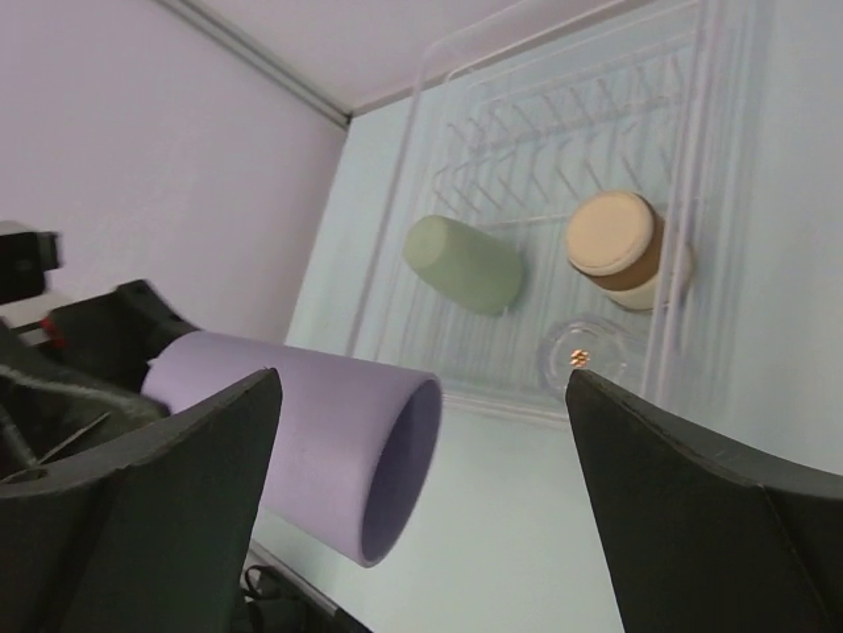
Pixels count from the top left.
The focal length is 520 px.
The pale green cup located at (464, 264) lies at roughly 18 inches from the camera.
A gripper closing on the pale green cup located at (464, 264) needs an opening of about 3 inches.
The physical length of the pale green cup located at (464, 264) comes to roughly 5 inches.
